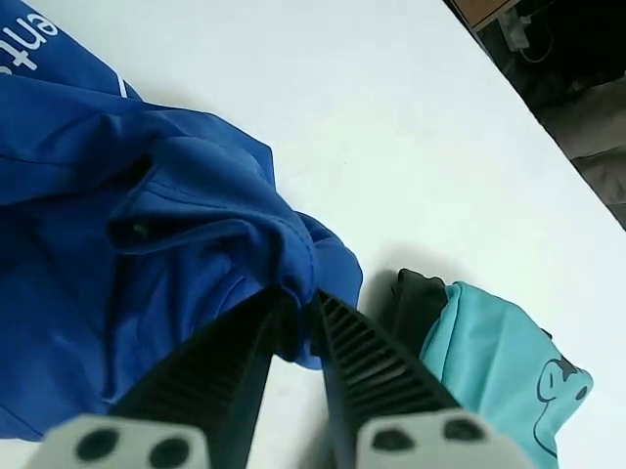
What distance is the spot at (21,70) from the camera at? The camera is 0.193 m from the spot at (21,70).
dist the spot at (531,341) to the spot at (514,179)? About 0.156 m.
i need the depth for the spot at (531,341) Somewhere near 0.271 m.
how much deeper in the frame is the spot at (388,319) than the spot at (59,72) Just about 0.074 m.
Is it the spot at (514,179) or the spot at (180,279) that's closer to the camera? The spot at (180,279) is nearer.
